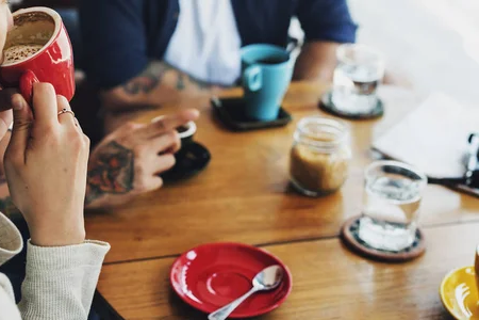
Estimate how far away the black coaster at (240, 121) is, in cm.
155.1
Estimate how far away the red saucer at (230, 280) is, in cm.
105.8
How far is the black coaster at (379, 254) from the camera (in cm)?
110.7
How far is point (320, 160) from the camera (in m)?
1.25
